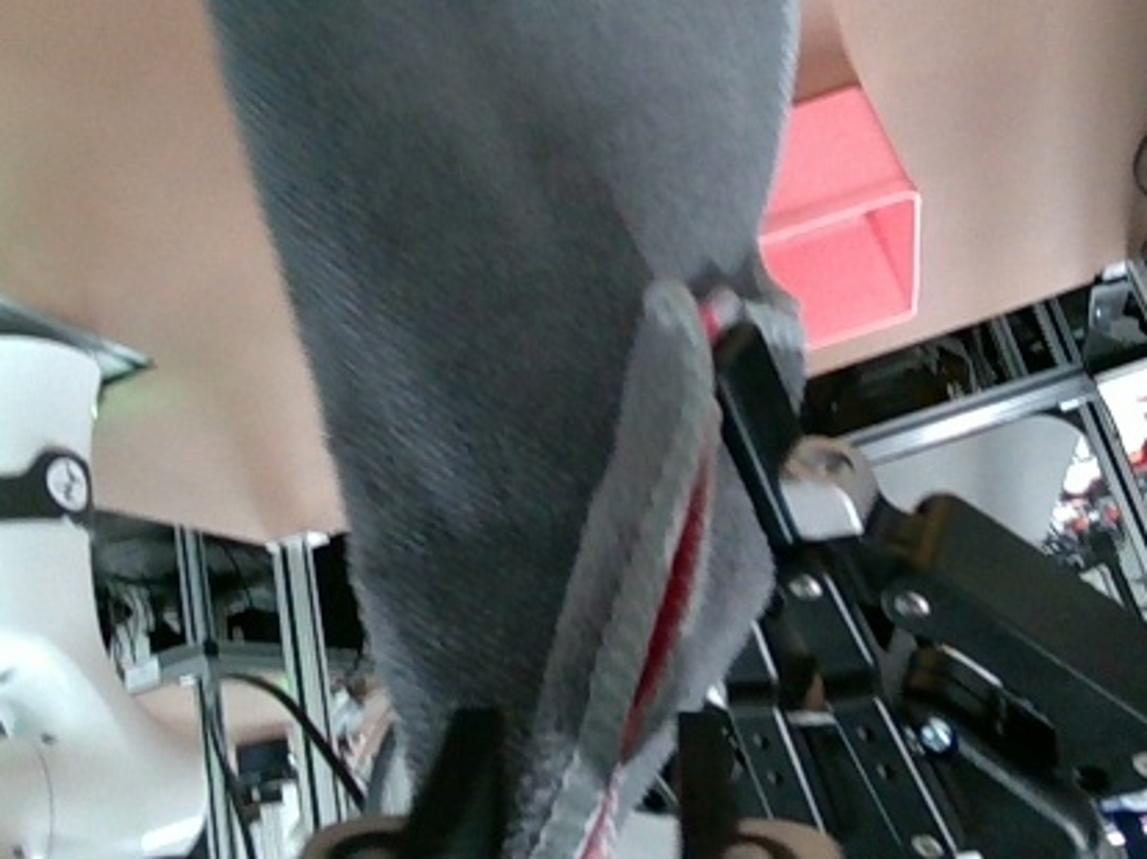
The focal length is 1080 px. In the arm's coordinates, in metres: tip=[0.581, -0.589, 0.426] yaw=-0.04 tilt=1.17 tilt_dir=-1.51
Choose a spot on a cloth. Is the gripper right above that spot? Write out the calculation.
Cloth: pixel (508, 248)
Going straight down, the gripper lands at: (553, 627)
Error right in the picture ~ 0.007 m, after correcting for the viewing angle (in raw pixels, the point is left of the landing spot)
Error up in the picture ~ 0.009 m
Picture right, in the arm's axes = (cos(yaw), sin(yaw)) = (cos(-0.04), sin(-0.04)) = (0.999, -0.040)
Picture up, in the arm's axes = (-sin(yaw), cos(yaw)) = (0.040, 0.999)
Move = error right * picture right + error up * picture up = 0.007 * (0.999, -0.040) + 0.009 * (0.040, 0.999) = (0.007, 0.009) m
Goal = tip + move = (0.581, -0.589) + (0.007, 0.009) = (0.588, -0.580) m
Distance to move = sqrt(0.007**2 + 0.009**2) = 0.011 m
Lined up (within 0.02 m)? 0.011 < 0.02, so yes
